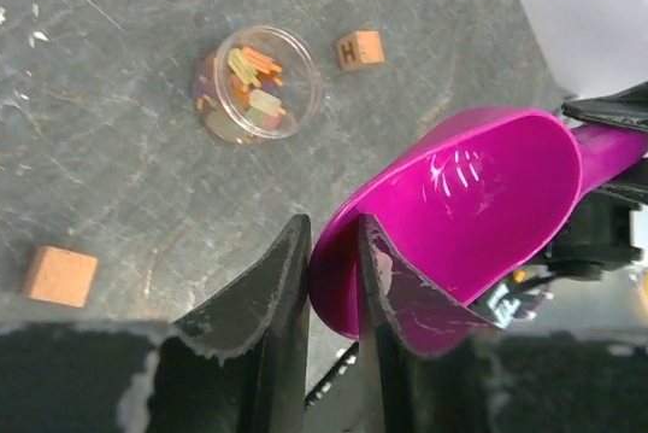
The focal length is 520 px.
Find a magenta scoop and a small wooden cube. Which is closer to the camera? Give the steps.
Magenta scoop: pixel (470, 202), depth ≈ 19.0 cm
Small wooden cube: pixel (62, 271), depth ≈ 30.1 cm
Compare the depths: 19.0 < 30.1
Answer: magenta scoop
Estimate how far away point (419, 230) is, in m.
0.177
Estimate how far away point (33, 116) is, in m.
0.329
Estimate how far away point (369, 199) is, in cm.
14.9
